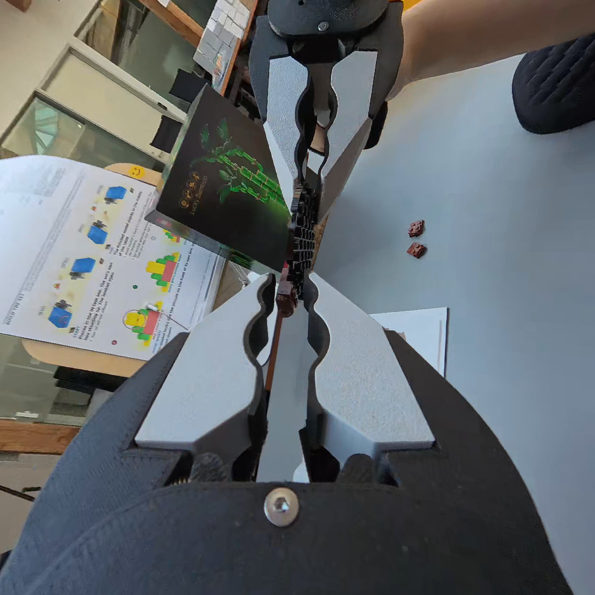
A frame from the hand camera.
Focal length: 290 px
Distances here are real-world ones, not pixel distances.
Question: What's the straight distance from the spot at (303, 210) over to the spot at (440, 204)?
Answer: Straight line: 27.8 centimeters.

Question: What's the straight distance from the spot at (297, 255) over to the spot at (73, 315)?
Answer: It comes to 40.7 centimeters.

Question: What is the direct line distance between the spot at (120, 35) and the spot at (463, 507)?
Answer: 677.8 centimeters

Question: Distance of the spot at (303, 210) from the lens?
Answer: Approximately 14.8 centimeters.

Question: Tell me the distance from the viewpoint to the spot at (463, 507).
Answer: 5.3 centimeters from the camera.

Question: the depth at the spot at (73, 315)?
Answer: 40.0 centimeters.

